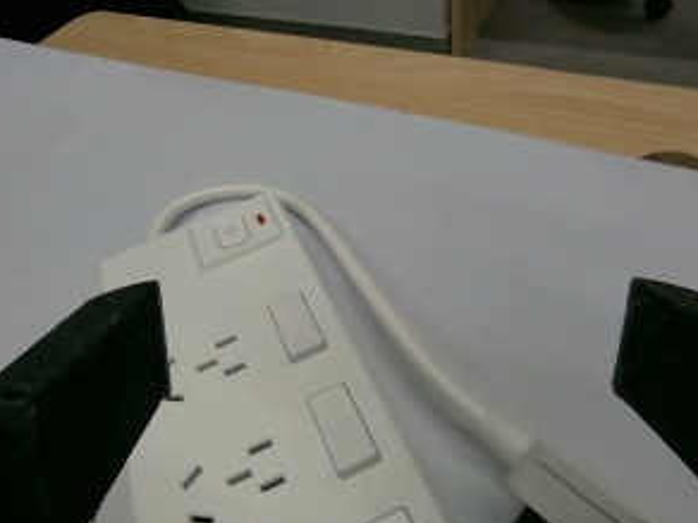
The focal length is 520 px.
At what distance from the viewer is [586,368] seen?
0.191m

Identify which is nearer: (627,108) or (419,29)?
(627,108)

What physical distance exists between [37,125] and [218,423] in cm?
29.7

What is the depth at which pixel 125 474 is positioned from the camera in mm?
189

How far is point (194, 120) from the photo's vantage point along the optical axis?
0.333 metres

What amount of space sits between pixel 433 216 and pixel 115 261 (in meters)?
0.147

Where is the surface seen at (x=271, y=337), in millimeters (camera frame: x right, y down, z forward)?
(-28, 28, 189)

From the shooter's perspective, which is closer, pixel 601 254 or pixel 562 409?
pixel 562 409

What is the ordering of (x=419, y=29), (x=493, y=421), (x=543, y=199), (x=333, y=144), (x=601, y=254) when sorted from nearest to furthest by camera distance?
(x=493, y=421), (x=601, y=254), (x=543, y=199), (x=333, y=144), (x=419, y=29)

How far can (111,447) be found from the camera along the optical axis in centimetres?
7.5

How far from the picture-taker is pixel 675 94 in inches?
12.39

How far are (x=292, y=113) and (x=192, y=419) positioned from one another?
20.8 centimetres

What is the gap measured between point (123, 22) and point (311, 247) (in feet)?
1.256

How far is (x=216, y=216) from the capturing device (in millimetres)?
234

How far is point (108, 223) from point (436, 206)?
176 mm

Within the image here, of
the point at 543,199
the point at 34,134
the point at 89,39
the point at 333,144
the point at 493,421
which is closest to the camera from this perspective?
the point at 493,421

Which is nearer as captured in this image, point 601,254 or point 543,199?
point 601,254

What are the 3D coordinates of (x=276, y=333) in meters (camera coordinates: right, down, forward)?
(-0.027, 0.026, 0.190)

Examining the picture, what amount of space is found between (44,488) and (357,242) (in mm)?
194

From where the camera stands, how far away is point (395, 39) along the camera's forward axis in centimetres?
146.1

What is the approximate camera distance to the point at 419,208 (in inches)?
10.03

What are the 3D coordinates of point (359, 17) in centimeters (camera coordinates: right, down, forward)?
(3.0, -68.4, 146.0)

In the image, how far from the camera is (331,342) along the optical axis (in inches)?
7.25
